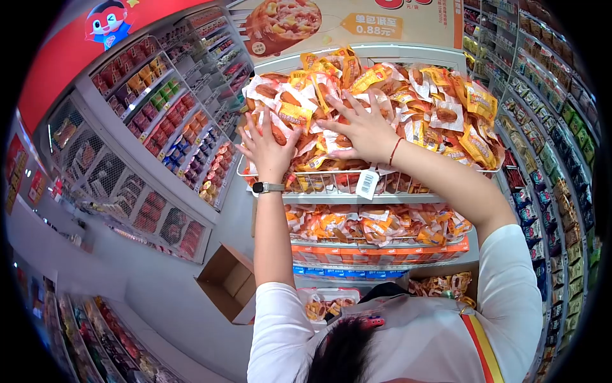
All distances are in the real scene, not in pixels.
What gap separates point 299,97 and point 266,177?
192 mm

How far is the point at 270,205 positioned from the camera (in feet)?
1.289

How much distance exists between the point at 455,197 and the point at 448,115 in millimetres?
180

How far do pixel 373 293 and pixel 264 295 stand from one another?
414mm

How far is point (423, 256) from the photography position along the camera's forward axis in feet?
2.505

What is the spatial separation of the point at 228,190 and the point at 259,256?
1.998 meters

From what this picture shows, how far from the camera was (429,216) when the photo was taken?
0.559 meters

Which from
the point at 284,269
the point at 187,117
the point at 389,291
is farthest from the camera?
the point at 187,117

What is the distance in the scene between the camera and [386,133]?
327 millimetres

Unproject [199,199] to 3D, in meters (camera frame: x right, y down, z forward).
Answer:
(-1.109, 0.076, 1.815)

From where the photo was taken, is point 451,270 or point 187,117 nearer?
point 451,270

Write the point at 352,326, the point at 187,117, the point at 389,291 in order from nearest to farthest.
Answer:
the point at 352,326 < the point at 389,291 < the point at 187,117

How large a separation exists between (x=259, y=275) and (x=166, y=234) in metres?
1.545

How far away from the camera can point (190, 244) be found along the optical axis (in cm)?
170.0

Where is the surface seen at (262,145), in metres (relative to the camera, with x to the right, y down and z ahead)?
(-0.096, -0.102, 0.411)

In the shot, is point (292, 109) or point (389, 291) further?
point (389, 291)

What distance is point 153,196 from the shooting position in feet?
4.189

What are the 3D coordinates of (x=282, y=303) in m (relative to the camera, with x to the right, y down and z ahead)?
(-0.044, 0.202, 0.314)

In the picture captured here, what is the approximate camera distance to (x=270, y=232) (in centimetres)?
38.9

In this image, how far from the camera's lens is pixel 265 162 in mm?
405

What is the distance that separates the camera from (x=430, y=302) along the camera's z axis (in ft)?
0.802

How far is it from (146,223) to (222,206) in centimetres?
97.9
